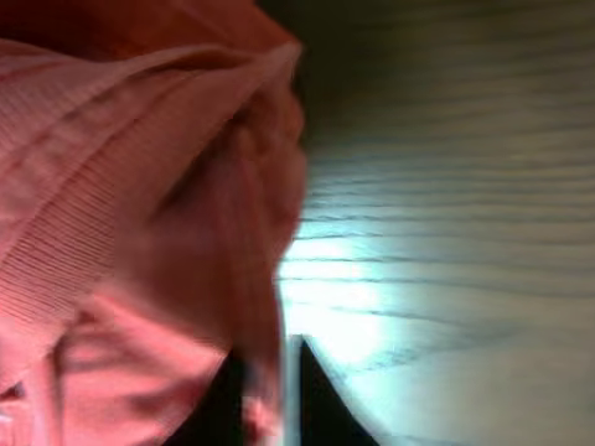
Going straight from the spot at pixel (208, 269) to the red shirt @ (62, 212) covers 3.2 centimeters.
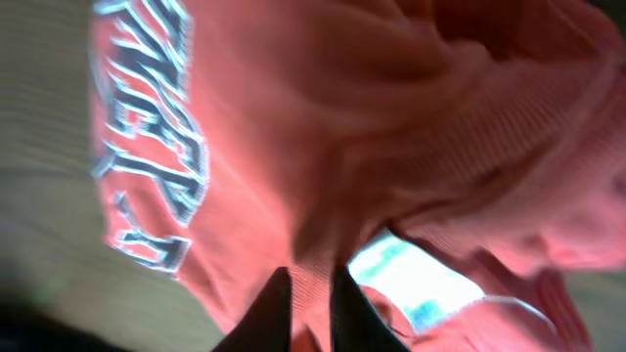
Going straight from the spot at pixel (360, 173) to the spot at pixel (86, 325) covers 33.1 centimeters.
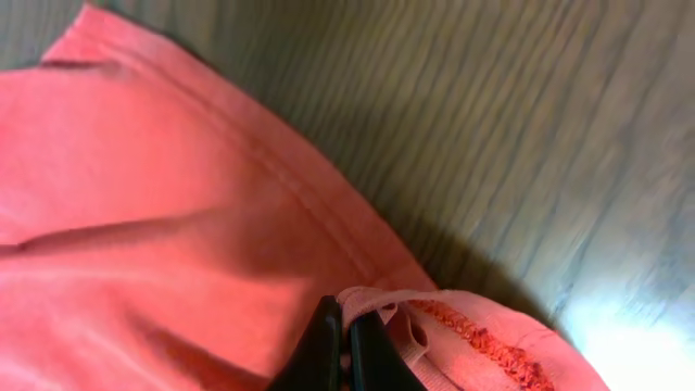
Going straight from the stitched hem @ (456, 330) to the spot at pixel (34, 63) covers 22.6 centimeters.
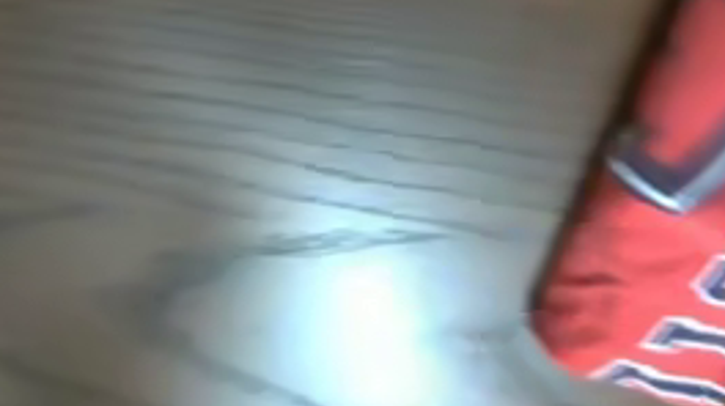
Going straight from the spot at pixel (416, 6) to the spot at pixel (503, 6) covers 2.4 centimeters.
